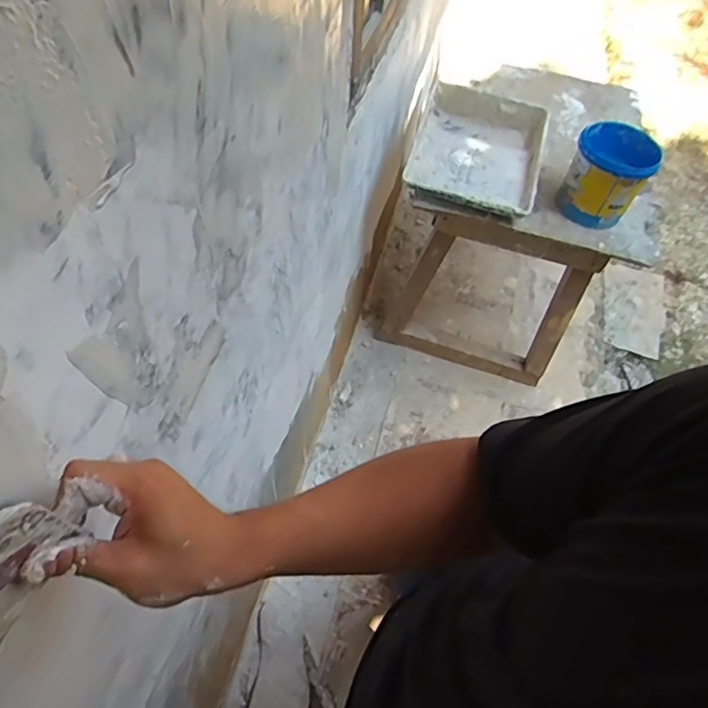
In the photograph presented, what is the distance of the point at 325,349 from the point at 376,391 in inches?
14.32

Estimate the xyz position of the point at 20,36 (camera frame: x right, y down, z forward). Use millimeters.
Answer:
(-139, -132, 237)

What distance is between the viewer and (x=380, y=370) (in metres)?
1.596

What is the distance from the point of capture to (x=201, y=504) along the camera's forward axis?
0.332m

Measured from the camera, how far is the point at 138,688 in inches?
23.85

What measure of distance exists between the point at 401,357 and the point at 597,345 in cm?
65.0

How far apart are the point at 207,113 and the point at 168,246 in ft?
0.344

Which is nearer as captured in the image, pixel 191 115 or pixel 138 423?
pixel 191 115

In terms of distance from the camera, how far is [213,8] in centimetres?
39.1

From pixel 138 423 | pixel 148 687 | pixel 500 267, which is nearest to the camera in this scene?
pixel 138 423

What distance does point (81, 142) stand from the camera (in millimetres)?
293

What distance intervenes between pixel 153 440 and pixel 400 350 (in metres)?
1.201

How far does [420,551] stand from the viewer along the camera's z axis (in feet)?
1.260

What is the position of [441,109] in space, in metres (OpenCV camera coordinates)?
(0.211, -0.594, 1.379)

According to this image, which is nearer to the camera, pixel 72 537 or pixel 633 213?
pixel 72 537

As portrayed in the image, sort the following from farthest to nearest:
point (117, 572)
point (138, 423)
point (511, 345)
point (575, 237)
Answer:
1. point (511, 345)
2. point (575, 237)
3. point (138, 423)
4. point (117, 572)

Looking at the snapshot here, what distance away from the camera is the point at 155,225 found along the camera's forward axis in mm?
394

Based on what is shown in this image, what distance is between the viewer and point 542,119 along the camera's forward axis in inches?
53.52

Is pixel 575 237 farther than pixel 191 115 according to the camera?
Yes

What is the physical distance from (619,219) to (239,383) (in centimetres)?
96.9

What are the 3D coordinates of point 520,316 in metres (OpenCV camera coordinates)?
(0.515, -0.115, 1.758)

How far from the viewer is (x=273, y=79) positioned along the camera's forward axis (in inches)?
21.33

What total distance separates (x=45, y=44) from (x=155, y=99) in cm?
10.2
